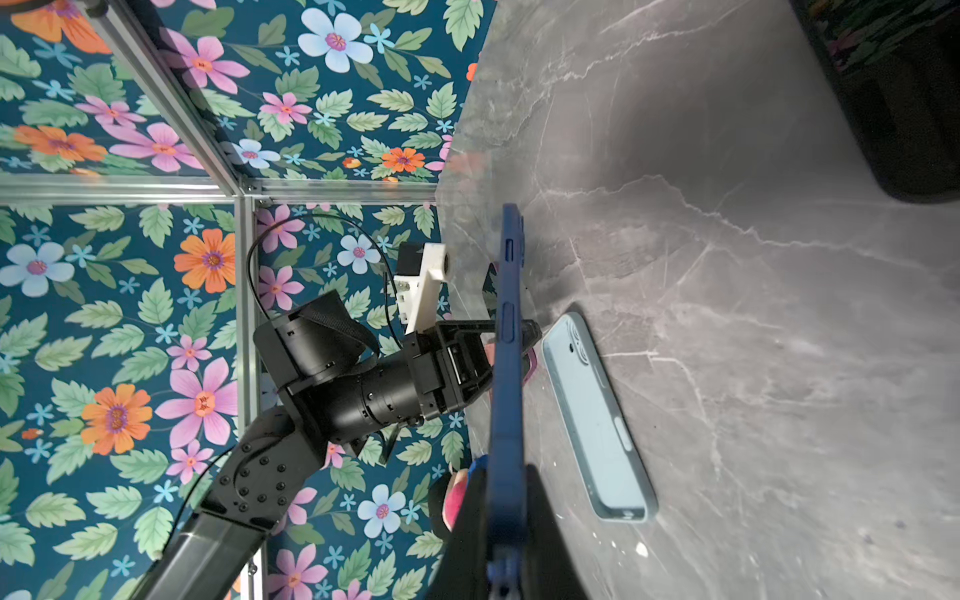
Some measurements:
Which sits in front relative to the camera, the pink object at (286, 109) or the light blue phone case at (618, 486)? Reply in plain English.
That would be the light blue phone case.
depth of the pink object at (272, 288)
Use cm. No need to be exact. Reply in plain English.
The depth is 69 cm.
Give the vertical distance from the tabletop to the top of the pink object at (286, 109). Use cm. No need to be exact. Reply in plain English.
Its top is 28 cm up.
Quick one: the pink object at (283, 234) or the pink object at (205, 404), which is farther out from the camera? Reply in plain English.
The farther one is the pink object at (283, 234).
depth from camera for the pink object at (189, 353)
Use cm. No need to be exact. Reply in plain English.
Around 62 cm.
